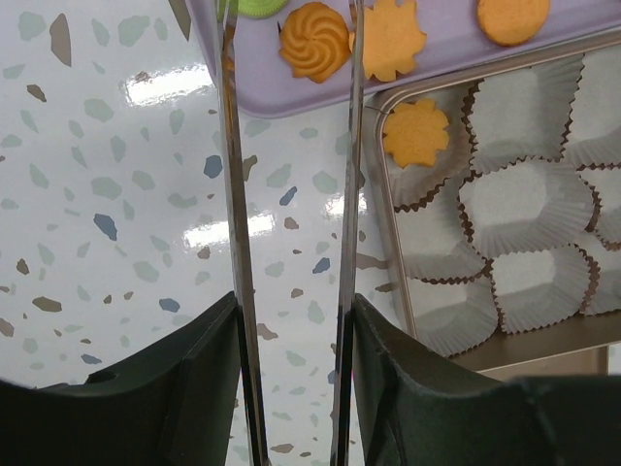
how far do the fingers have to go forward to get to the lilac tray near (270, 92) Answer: 0.141 m
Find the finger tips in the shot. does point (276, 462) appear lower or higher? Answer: lower
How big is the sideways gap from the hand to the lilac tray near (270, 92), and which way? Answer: 0.020 m to the left
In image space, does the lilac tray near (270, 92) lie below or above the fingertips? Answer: above
